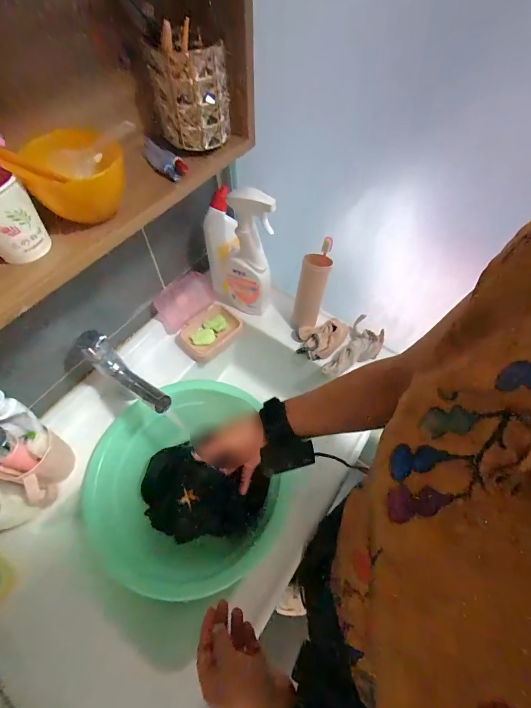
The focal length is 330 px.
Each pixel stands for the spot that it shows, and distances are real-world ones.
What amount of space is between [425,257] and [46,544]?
0.78 m

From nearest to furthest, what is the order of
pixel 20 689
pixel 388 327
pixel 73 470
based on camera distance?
1. pixel 20 689
2. pixel 73 470
3. pixel 388 327

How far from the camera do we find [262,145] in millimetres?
492

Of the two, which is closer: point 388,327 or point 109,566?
point 109,566

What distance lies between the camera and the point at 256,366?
76.7 cm

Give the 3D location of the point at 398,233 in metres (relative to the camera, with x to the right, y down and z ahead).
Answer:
(0.230, -0.207, 0.566)

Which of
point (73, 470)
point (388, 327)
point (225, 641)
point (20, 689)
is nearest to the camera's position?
point (225, 641)

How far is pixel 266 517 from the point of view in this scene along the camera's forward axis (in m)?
0.52

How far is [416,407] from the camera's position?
21.1cm

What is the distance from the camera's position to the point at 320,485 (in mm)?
521

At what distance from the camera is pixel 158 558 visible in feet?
1.76

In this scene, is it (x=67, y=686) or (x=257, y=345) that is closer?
(x=67, y=686)

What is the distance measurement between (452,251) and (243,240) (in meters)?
0.36

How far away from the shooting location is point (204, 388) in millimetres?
624

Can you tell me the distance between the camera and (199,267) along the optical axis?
700 mm

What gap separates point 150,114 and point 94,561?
647mm

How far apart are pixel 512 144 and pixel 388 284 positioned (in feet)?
0.93

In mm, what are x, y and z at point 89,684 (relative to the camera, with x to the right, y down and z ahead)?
(-239, 450, 446)

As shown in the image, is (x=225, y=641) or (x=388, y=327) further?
(x=388, y=327)

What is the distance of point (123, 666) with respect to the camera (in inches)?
18.44

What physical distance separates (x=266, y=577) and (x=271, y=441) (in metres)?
0.20

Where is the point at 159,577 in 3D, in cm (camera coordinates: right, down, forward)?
(-16.2, 34.0, 49.9)

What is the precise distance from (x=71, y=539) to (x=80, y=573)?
52 mm
